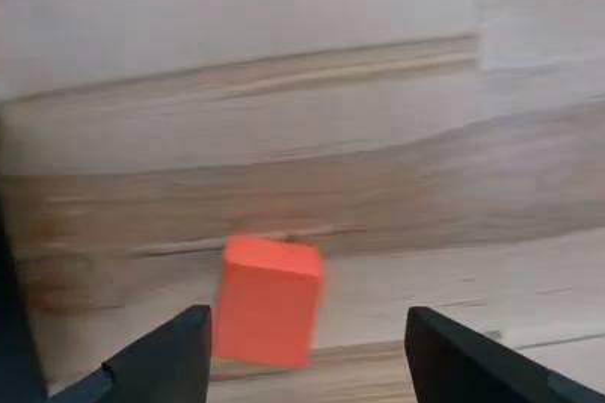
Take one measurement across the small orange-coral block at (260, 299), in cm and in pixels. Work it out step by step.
True size ≈ 2.9 cm
Edges: (218, 294), (317, 308)
Size in pixels = √((317 − 218)² + (308 − 294)²) = 100 px
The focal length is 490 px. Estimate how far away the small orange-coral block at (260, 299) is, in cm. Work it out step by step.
Distance from the camera = focal length × true size ÷ size in pixels = 490 × 2.9 ÷ 100 = 14.2 cm
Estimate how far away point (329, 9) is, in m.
0.15
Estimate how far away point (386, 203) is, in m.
0.17
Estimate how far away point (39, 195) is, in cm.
16.6
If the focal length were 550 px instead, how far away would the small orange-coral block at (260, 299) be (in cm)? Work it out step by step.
Distance from the camera = focal length × true size ÷ size in pixels = 550 × 2.9 ÷ 100 = 15.9 cm
